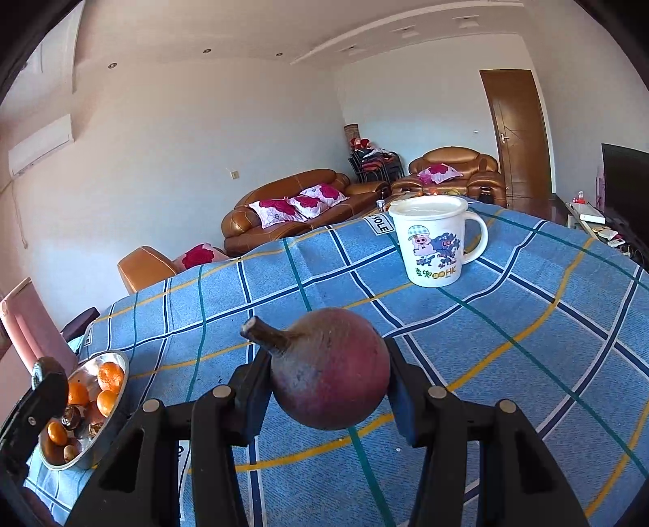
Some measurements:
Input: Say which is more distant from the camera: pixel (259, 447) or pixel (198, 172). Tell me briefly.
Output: Of pixel (259, 447) and pixel (198, 172), the one farther from the camera is pixel (198, 172).
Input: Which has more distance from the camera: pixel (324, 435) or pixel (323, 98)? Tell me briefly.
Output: Between pixel (323, 98) and pixel (324, 435), the object deeper in the scene is pixel (323, 98).
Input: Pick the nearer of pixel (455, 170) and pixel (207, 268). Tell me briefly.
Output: Looking at pixel (455, 170) and pixel (207, 268), what sits nearer the lens is pixel (207, 268).
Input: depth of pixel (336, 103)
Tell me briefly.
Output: The range from the camera to pixel (336, 103) is 12 feet.
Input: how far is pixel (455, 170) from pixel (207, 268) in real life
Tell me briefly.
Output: Pixel (207, 268) and pixel (455, 170) are 11 feet apart.
